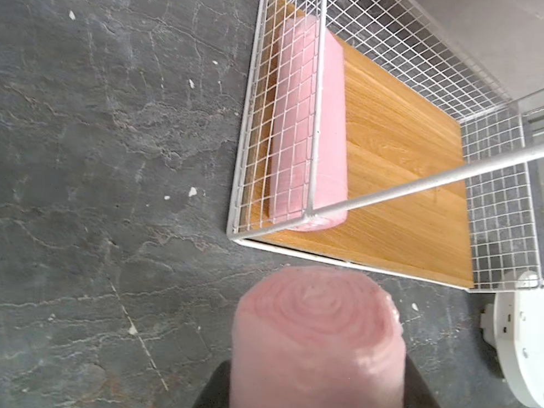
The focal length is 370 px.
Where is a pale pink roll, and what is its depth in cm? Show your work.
Pixel: (320, 352)
Opposite edges: (230, 392), (402, 393)
Size in the image = √((402 - 230)² + (393 - 392)²) = 172 px
Physical size ≈ 3.5 cm
Distance = focal length × physical size / size in the image = 370 × 3.5 / 172 = 7.5 cm
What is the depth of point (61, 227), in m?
0.18
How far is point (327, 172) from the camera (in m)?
0.23
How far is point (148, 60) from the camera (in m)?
0.23
